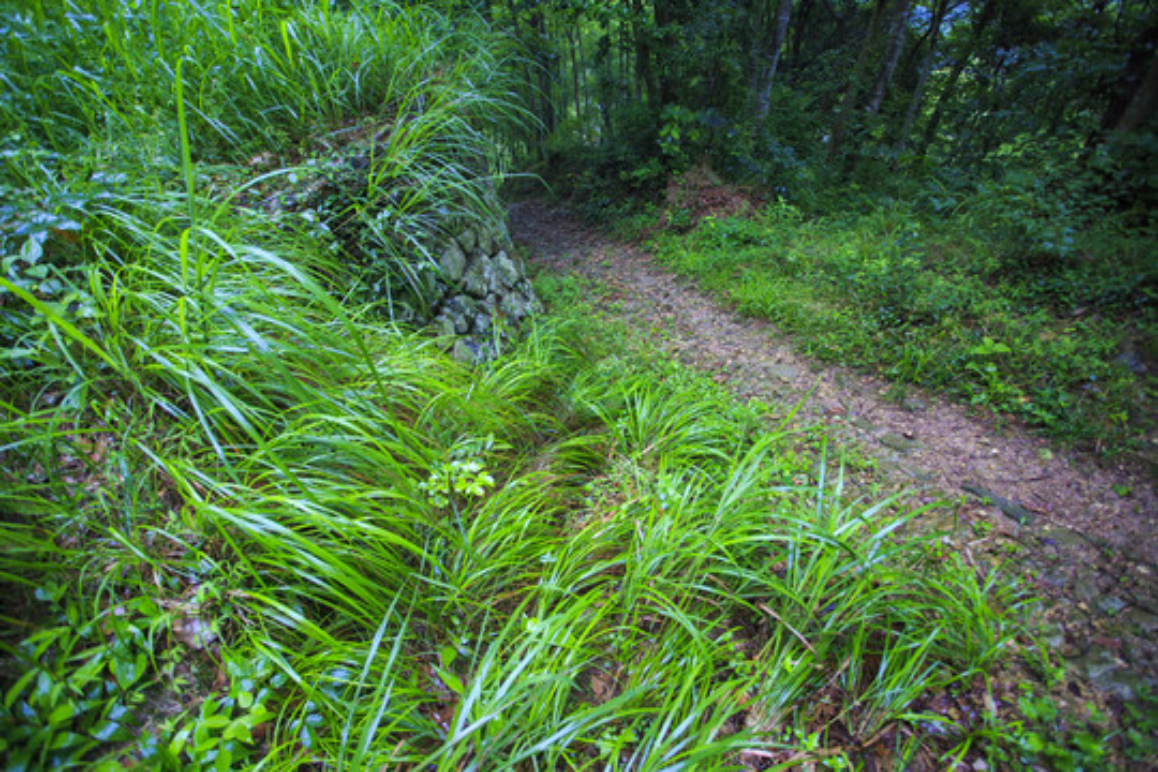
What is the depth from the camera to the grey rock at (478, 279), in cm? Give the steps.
Edge pixels: (478, 254), (478, 298)
Real size across the line of sight ≈ 34.6 cm
Size in the image = 298 − 254 = 44 px
Focal length ≈ 450 px
Depth = focal length × real size / size in the image = 450 × 34.6 / 44 = 353.9 cm
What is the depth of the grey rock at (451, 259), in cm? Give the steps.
Edge pixels: (454, 240), (454, 283)
Real size across the line of sight ≈ 31.6 cm
Size in the image = 283 − 240 = 43 px
Depth = focal length × real size / size in the image = 450 × 31.6 / 43 = 330.7 cm
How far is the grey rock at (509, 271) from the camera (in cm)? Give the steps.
Edge pixels: (499, 251), (515, 284)
Real size across the line of sight ≈ 33.2 cm
Size in the image = √((515 − 499)² + (284 − 251)²) = 37 px
Depth = focal length × real size / size in the image = 450 × 33.2 / 37 = 403.8 cm
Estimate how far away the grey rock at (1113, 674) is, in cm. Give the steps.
Edge pixels: (1085, 654), (1146, 690)
Real size across the line of sight ≈ 23.9 cm
Size in the image = √((1146 − 1085)² + (690 − 654)²) = 71 px
Depth = focal length × real size / size in the image = 450 × 23.9 / 71 = 151.5 cm
